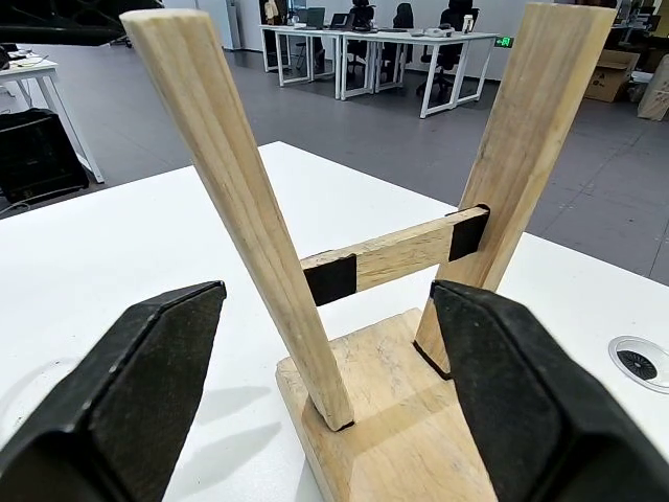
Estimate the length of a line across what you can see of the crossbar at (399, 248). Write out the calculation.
Actual span ≈ 2.4 cm
Endpoints: (394, 232), (408, 275)
Span in the image = √((408 − 394)² + (275 − 232)²) = 45 px
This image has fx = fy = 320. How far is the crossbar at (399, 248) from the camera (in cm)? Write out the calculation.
Distance from the camera = focal length × actual span / span in the image = 320 × 2.4 / 45 = 17.1 cm
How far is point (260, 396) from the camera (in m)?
0.25
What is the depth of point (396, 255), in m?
0.16
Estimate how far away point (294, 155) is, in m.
0.65
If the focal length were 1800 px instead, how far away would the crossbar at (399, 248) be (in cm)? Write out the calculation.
Distance from the camera = focal length × actual span / span in the image = 1800 × 2.4 / 45 = 96.0 cm
